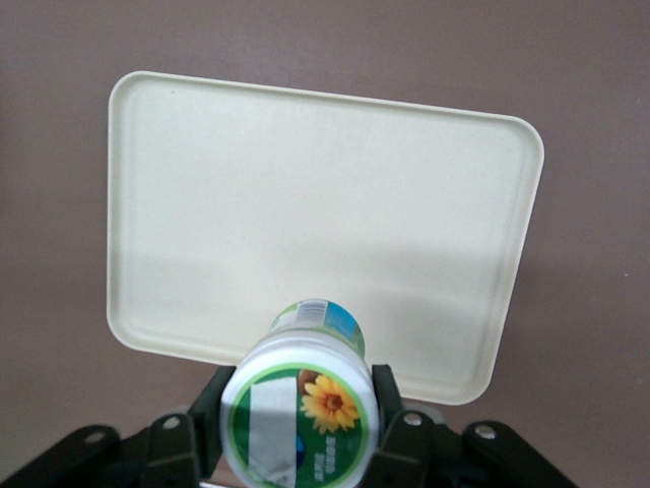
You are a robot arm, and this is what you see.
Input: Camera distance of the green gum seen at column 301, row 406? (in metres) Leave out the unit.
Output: 0.125
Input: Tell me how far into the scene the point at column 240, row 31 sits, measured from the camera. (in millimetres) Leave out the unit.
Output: 338
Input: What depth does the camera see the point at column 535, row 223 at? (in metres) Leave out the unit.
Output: 0.346
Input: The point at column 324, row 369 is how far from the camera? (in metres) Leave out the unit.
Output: 0.125
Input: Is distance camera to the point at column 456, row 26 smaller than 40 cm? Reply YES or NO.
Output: YES.
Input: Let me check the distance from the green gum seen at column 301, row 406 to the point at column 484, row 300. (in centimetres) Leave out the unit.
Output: 28.2
